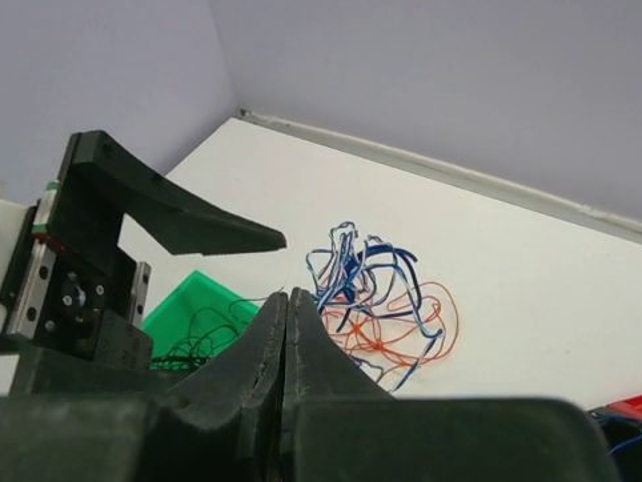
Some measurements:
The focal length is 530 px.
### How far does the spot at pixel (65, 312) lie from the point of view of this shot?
0.249 m

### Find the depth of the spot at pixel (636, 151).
0.631 m

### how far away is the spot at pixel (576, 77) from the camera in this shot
0.609 m

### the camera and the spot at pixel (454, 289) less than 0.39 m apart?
no

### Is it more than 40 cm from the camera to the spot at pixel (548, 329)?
yes

